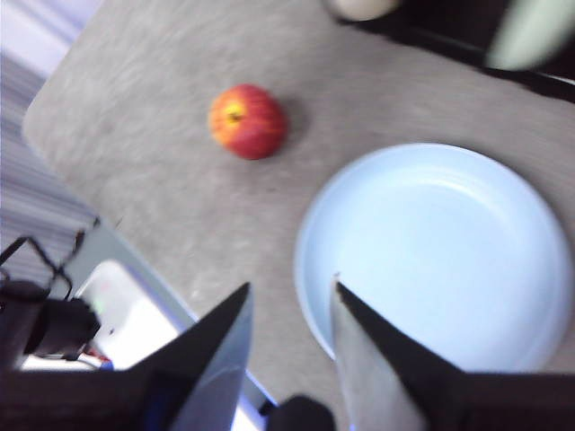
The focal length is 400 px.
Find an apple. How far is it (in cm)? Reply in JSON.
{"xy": [246, 120], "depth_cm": 38.0}
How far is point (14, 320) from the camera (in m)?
0.391
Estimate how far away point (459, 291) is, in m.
0.315
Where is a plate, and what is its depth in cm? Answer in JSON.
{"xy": [436, 233], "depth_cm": 33.5}
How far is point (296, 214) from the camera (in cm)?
39.7
